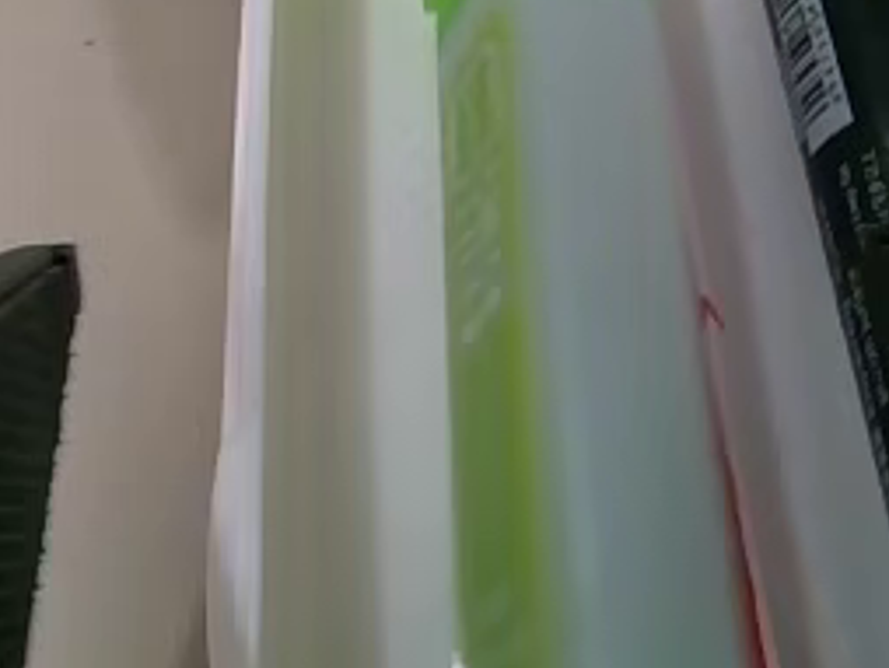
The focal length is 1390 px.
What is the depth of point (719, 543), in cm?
11.6
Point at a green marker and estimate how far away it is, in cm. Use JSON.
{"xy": [561, 354], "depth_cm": 12.3}
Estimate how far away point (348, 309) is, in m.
0.14
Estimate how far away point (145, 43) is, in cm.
16.1
